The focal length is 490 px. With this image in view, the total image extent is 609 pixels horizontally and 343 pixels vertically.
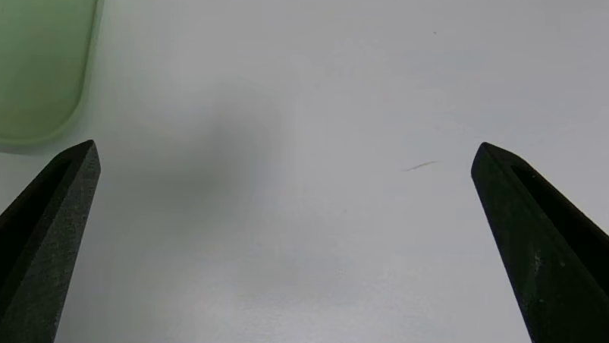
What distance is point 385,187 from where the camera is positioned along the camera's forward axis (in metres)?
0.298

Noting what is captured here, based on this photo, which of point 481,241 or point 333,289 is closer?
point 333,289

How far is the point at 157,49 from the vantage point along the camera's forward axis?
27.8 centimetres

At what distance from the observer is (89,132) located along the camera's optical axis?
0.856 feet

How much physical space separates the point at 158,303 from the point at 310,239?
9.2cm

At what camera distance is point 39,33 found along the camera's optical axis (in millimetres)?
262

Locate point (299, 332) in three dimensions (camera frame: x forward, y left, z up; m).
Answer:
(0.272, 0.003, -0.089)

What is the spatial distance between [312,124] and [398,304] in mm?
115

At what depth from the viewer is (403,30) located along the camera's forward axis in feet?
1.040

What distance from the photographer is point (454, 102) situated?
1.041ft

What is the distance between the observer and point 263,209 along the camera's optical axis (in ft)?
0.913

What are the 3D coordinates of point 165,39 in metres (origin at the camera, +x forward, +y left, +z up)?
(0.280, 0.081, 0.077)

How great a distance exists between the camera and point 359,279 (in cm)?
28.5

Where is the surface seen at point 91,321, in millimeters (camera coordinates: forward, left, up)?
(247, 113, -79)

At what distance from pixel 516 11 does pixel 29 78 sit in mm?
304

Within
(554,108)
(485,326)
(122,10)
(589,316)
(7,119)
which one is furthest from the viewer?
(554,108)

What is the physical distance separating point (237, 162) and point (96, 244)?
0.295ft

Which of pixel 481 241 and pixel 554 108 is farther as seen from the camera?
pixel 554 108

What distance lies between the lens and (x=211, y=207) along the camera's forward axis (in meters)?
0.271

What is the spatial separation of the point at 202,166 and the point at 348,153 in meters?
0.086

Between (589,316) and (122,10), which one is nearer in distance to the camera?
(589,316)

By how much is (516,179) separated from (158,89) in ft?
0.710

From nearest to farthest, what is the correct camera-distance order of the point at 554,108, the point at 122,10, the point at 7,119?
the point at 7,119
the point at 122,10
the point at 554,108
